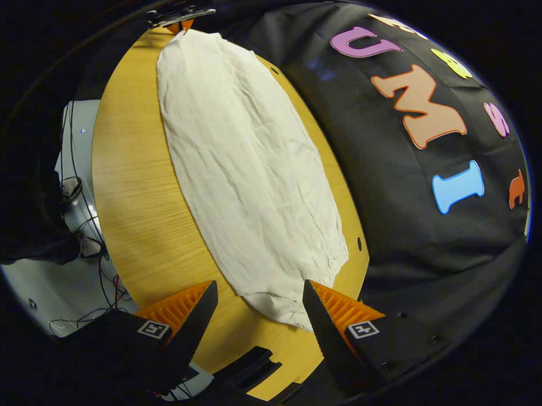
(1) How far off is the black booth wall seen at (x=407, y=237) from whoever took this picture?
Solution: 23.1 inches.
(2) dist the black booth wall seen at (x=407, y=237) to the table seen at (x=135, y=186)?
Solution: 33.4 inches.
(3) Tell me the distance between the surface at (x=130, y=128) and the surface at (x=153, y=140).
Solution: 1.1 inches.
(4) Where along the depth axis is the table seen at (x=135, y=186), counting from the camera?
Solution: 4.5 inches.
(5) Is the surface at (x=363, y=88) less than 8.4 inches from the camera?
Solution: No.
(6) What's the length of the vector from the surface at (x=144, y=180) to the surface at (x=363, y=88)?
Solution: 32.7 inches.
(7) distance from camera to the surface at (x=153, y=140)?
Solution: 5.4 inches.
